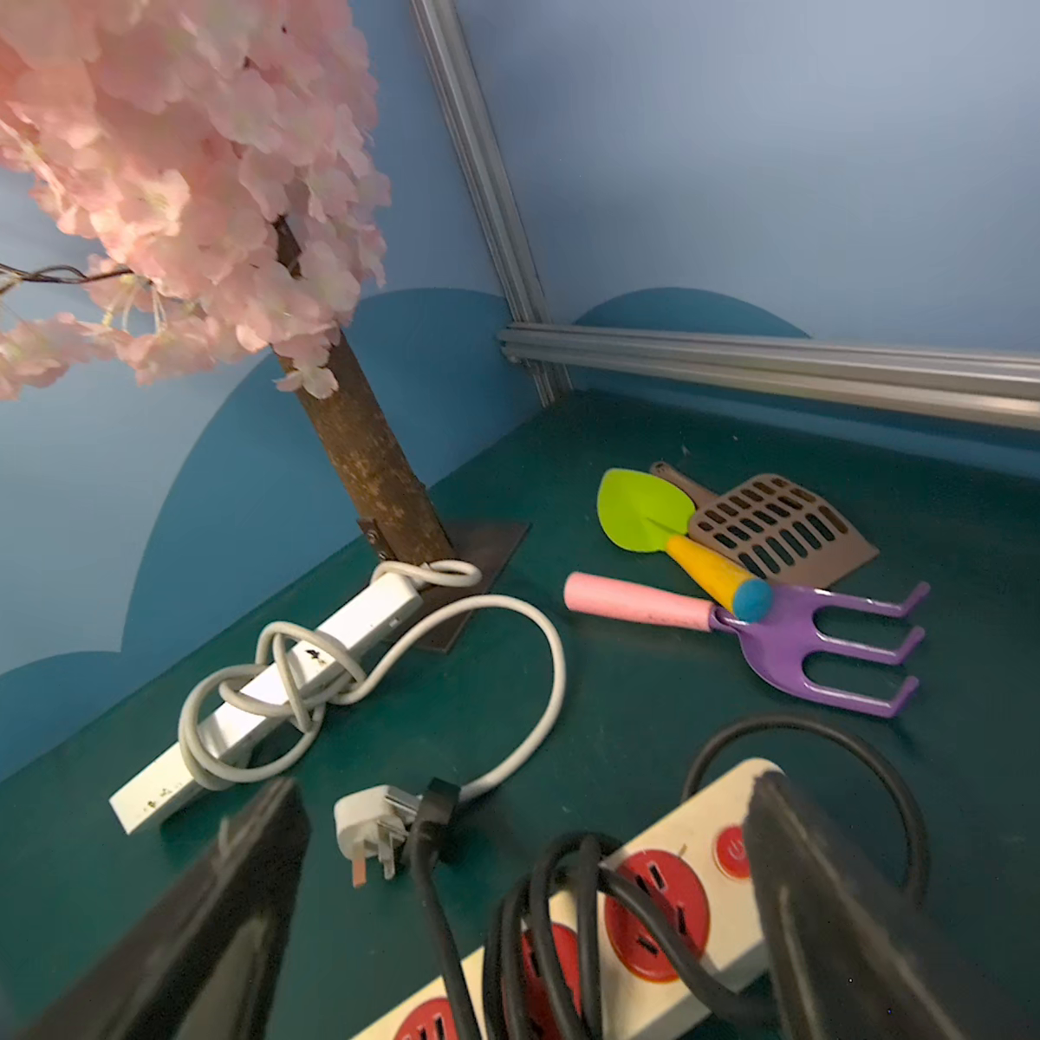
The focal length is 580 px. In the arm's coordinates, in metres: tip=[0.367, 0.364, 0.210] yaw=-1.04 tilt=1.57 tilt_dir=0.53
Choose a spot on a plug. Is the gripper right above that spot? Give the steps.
Plug: pixel (371, 814)
Where the gripper would land: below the picture
Error right in the picture: about -0.134 m
Error up in the picture: about 0.139 m
Picture right, in the arm's axes = (cos(yaw), sin(yaw)) = (cos(-1.04), sin(-1.04)) = (0.506, -0.862)
Picture up, in the arm's axes = (-sin(yaw), cos(yaw)) = (0.862, 0.506)
Move = error right * picture right + error up * picture up = -0.134 * (0.506, -0.862) + 0.139 * (0.862, 0.506) = (0.052, 0.186) m
Goal = tip + move = (0.367, 0.364) + (0.052, 0.186) = (0.419, 0.550) m
Distance to move = sqrt(0.052^2 + 0.186^2) = 0.193 m
Lined up (within 0.02 m)? 0.193 >= 0.02, so no
